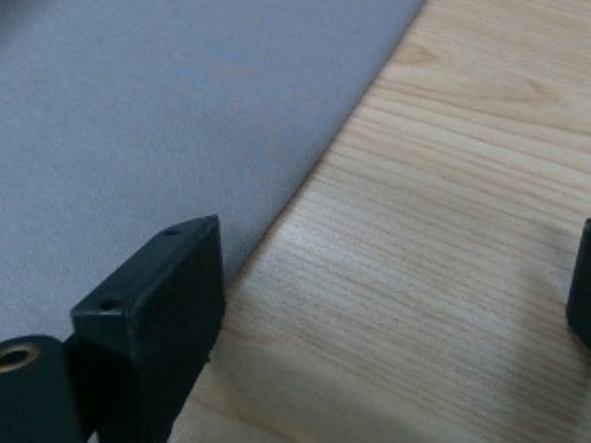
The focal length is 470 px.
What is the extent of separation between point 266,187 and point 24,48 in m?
0.092

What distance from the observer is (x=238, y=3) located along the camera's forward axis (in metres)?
0.155

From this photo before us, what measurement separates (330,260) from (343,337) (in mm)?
18

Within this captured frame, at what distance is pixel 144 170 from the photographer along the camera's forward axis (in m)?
0.126

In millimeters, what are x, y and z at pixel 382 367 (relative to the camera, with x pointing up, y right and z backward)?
(-30, 18, -95)

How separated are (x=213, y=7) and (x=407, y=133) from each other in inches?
3.13

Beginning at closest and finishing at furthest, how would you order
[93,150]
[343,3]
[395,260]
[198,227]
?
1. [198,227]
2. [395,260]
3. [93,150]
4. [343,3]

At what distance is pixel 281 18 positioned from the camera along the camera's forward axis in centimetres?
15.0

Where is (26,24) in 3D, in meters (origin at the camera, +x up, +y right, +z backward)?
(0.062, -0.083, -0.156)

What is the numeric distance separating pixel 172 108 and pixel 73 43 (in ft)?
0.141

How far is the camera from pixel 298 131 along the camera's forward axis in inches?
5.00

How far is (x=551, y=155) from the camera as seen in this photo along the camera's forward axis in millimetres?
116

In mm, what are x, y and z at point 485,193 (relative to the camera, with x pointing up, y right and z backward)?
(7, 48, -112)

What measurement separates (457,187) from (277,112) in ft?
0.175

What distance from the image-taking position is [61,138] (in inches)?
5.24

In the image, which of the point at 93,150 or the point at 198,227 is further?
the point at 93,150

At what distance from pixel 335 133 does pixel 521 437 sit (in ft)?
0.276

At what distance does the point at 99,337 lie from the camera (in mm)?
64

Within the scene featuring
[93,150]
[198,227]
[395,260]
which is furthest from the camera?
[93,150]

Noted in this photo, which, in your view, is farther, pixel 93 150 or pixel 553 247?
pixel 93 150

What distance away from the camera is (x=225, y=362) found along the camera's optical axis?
100 mm

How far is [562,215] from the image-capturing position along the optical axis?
0.107 meters

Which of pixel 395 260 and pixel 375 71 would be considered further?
pixel 375 71
